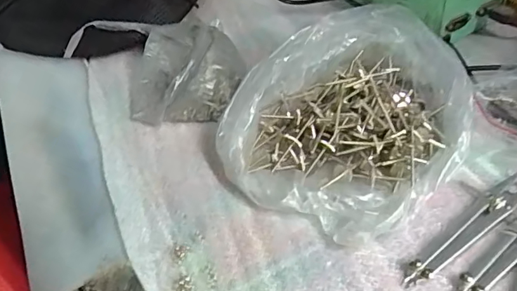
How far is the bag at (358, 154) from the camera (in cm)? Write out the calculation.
Opposite edges: (251, 202), (427, 26)
Actual size ≈ 20.0 cm
Size in the image = √((427 - 251)² + (202 - 26)²) = 249 px
Focal length ≈ 500 px
Distance = focal length × actual size / size in the image = 500 × 20.0 / 249 = 40.2 cm
